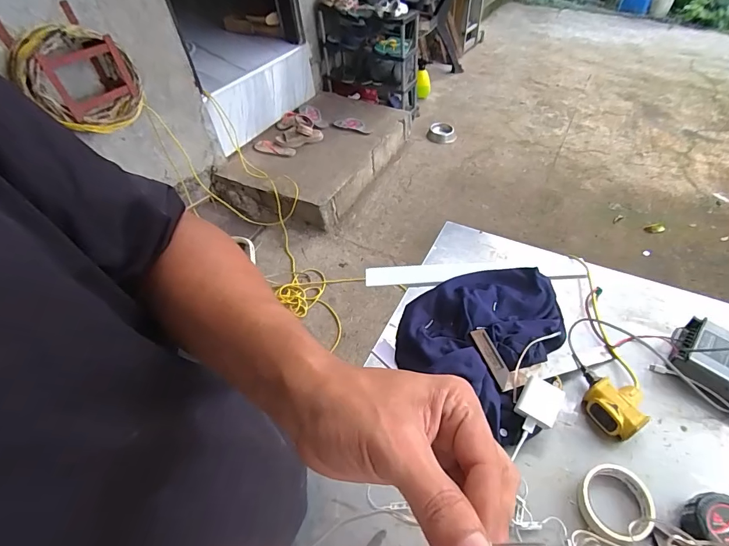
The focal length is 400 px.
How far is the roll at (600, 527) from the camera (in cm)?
53.2
